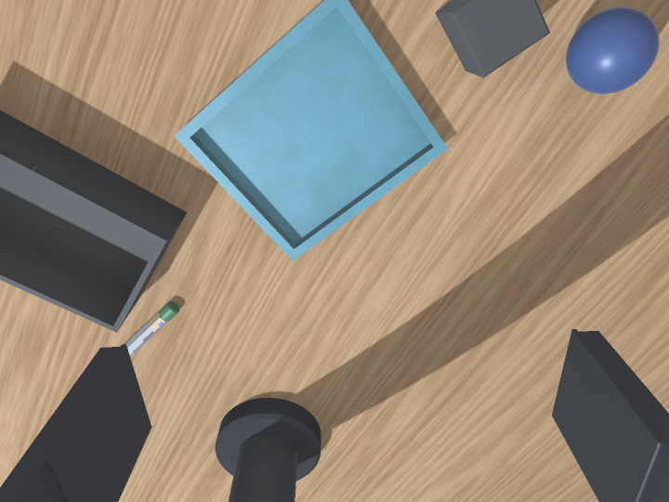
[request] Tell me the distance between the camera and the surface at (125, 334). In cm, please.
[reply] about 35.2 centimeters
[request] Please identify which of the tray near (313, 130) and the ball near (612, 50) is nearest the camera.
[reply] the ball
[request] The pencil near (152, 327) to the ball near (612, 50), how far? In cm, please.
[reply] about 33.4 centimeters
